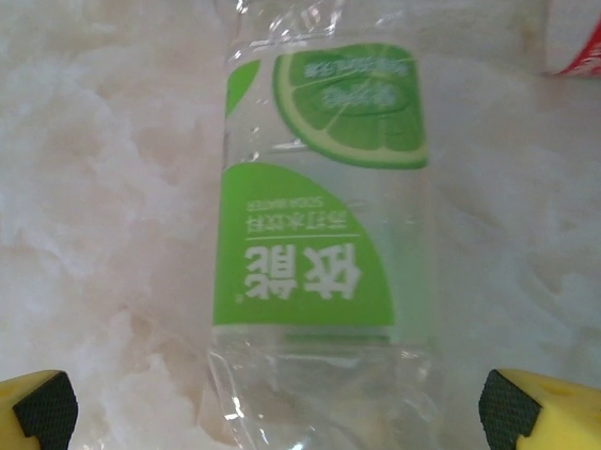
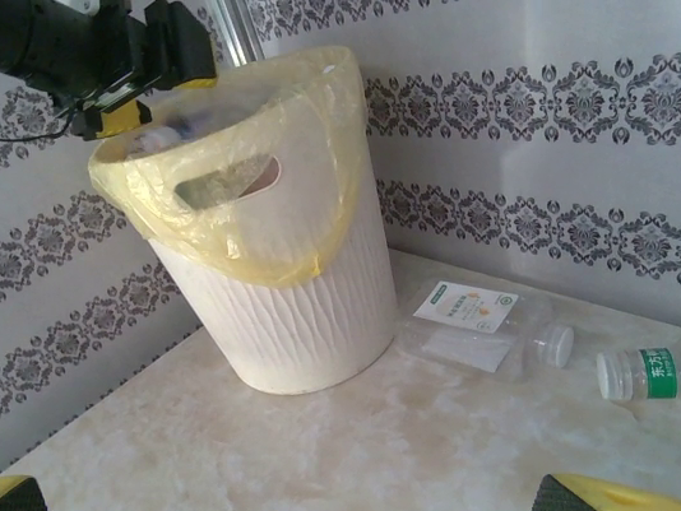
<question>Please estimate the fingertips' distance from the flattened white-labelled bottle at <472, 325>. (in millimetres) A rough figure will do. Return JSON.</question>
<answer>{"answer_mm": 426}</answer>
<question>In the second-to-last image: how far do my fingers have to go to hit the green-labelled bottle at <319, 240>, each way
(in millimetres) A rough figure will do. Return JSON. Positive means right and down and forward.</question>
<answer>{"right_mm": 9, "down_mm": -29, "forward_mm": 16}</answer>
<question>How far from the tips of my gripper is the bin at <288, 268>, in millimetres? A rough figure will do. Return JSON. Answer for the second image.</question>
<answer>{"answer_mm": 355}</answer>
